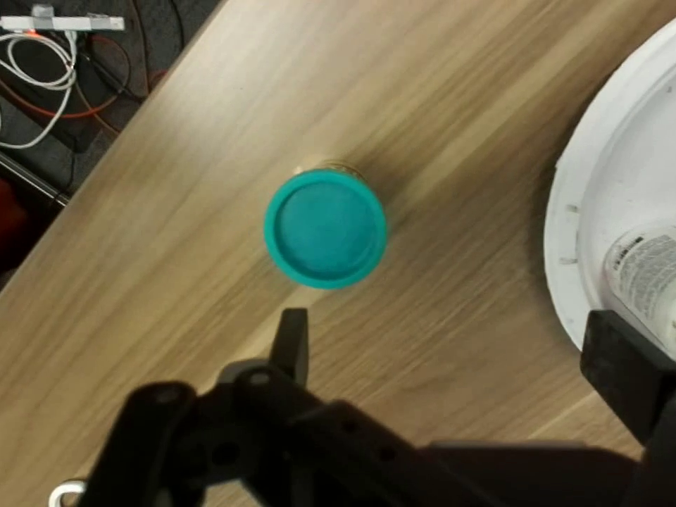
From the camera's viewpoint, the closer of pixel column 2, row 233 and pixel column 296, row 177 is pixel column 296, row 177.
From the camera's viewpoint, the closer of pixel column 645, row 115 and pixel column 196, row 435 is pixel column 196, row 435.
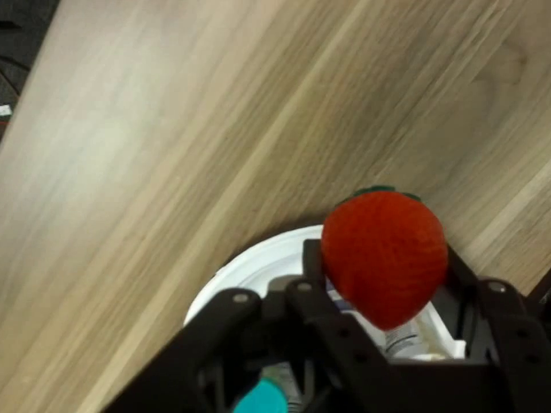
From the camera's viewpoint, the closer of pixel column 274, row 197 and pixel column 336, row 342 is pixel column 336, row 342.
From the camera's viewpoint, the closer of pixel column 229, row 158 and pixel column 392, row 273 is pixel column 392, row 273.
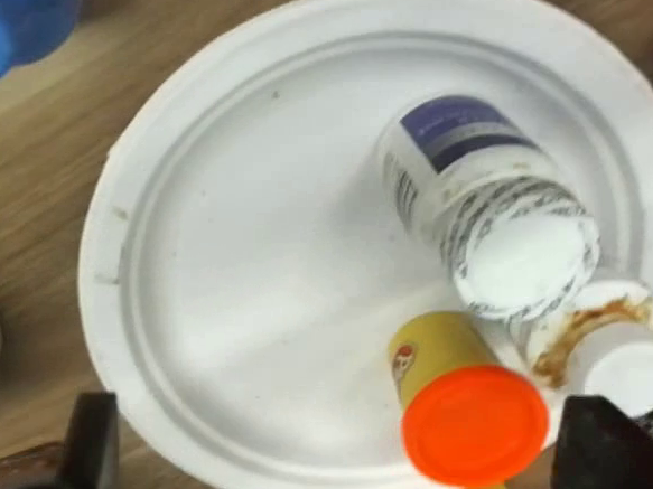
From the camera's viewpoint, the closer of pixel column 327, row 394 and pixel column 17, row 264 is pixel column 17, row 264.
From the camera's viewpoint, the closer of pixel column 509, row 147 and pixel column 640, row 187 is pixel column 509, row 147.
